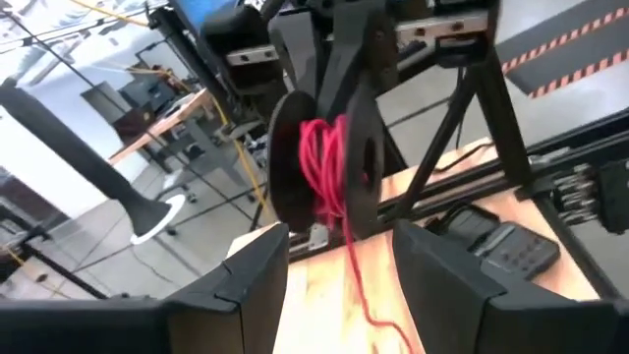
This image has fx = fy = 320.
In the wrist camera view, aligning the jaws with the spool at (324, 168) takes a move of 0.7 centimetres to the left and 1.6 centimetres up.
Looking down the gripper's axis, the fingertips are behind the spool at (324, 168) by 2.5 centimetres.
